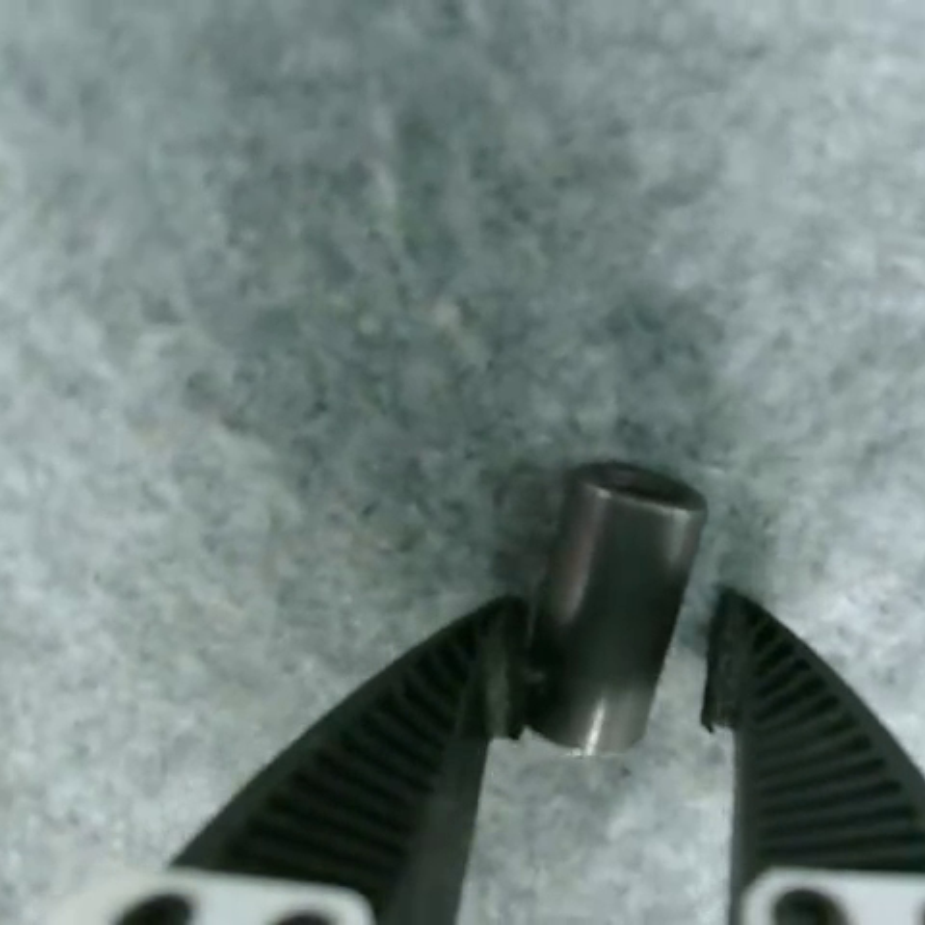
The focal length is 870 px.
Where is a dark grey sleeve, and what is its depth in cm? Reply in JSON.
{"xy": [615, 579], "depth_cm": 10.3}
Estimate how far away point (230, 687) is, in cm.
12.7
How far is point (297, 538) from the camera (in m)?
0.121
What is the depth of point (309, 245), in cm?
11.2
